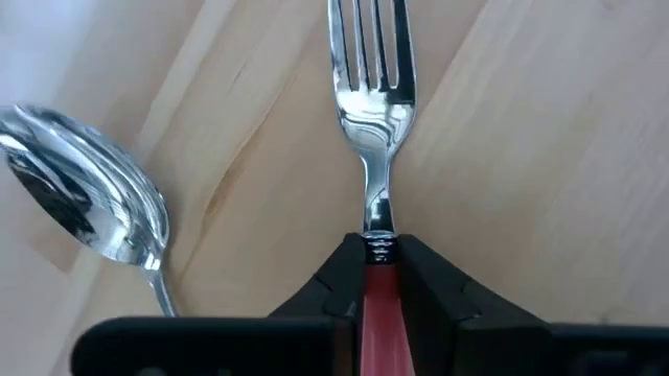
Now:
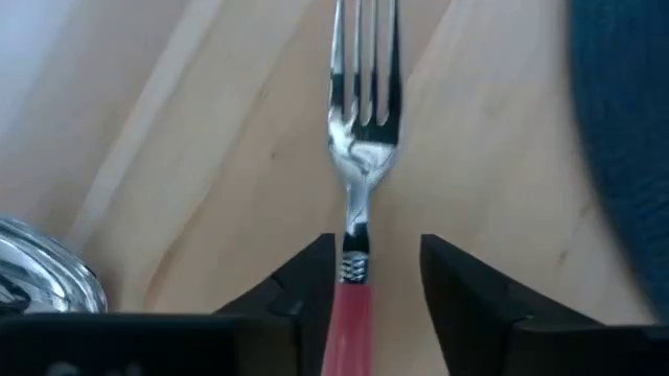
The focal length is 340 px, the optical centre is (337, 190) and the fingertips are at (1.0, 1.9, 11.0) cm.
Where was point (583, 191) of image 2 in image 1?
out of view
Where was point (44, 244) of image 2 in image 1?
[103, 146]
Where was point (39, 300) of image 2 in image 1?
[100, 205]
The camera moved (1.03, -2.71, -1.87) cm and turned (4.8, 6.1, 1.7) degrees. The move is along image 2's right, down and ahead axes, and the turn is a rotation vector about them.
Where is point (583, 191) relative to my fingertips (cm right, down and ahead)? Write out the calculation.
Same point in image 1: out of view, so can't triangulate
Estimated depth ~ 11.4 cm
Right of the camera ~ 8.4 cm
Down from the camera ~ 0.0 cm
From the fingertips = (right, down, depth) - fingertips = (8.4, 0.0, 11.4) - (1.0, 1.9, 11.0) = (7.4, -1.9, 0.4) cm
Is that point where the fingertips would close? no
